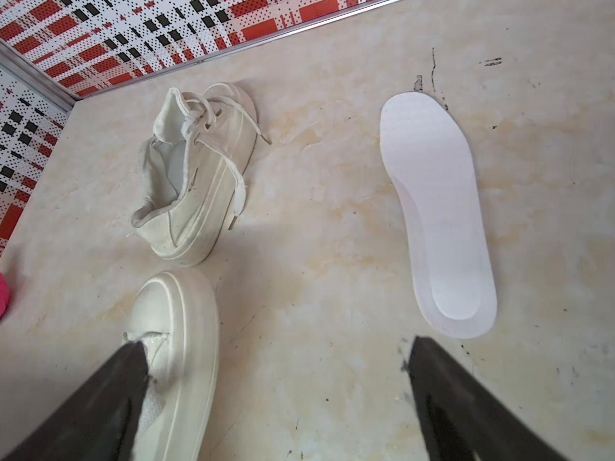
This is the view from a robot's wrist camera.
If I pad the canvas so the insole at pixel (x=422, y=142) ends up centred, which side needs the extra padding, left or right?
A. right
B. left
A. right
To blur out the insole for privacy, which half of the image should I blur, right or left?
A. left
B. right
B. right
